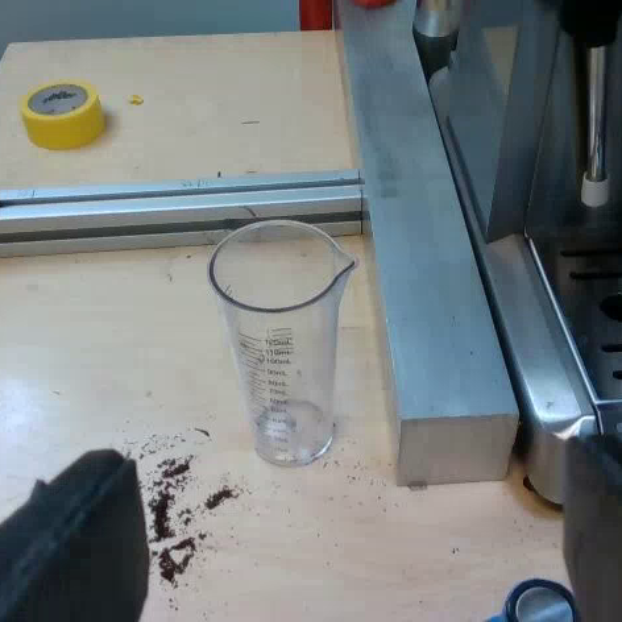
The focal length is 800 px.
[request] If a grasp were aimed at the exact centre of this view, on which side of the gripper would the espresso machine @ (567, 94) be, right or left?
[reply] Right.
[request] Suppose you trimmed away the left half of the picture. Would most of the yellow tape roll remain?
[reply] No.
